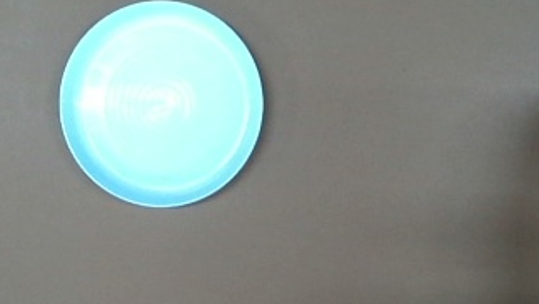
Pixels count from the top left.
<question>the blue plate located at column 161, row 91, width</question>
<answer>Roughly 18.4 cm.</answer>
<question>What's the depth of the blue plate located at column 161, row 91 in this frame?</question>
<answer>Around 59.3 cm.</answer>
